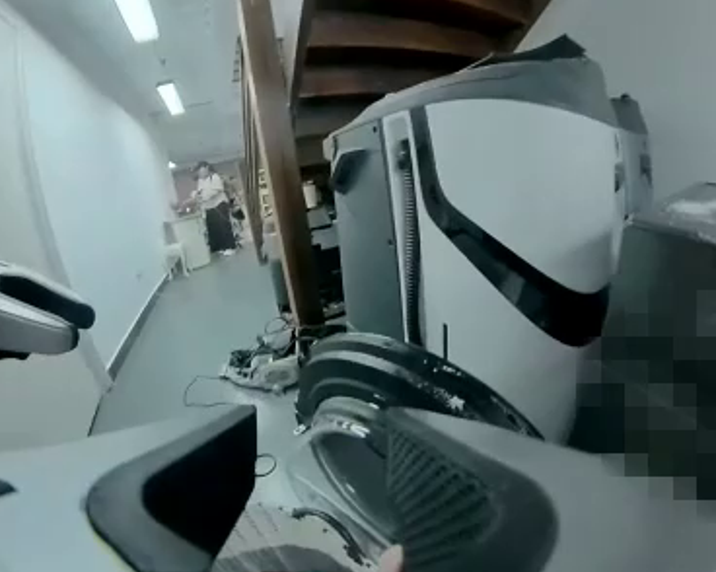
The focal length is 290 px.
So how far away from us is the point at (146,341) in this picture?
Around 1852 millimetres

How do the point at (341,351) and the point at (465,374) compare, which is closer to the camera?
The point at (465,374)

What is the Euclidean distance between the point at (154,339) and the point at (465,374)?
Around 2281 millimetres

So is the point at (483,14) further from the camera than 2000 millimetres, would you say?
No

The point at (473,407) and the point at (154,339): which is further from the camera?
The point at (154,339)

